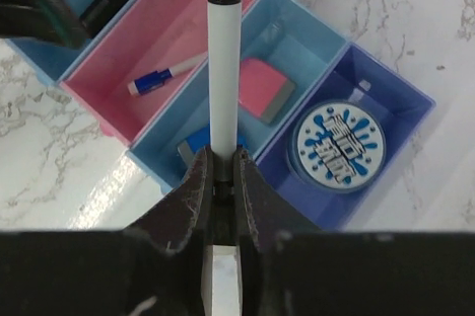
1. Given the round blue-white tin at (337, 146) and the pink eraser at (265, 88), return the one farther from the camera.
pink eraser
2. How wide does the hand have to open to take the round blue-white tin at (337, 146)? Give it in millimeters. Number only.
63
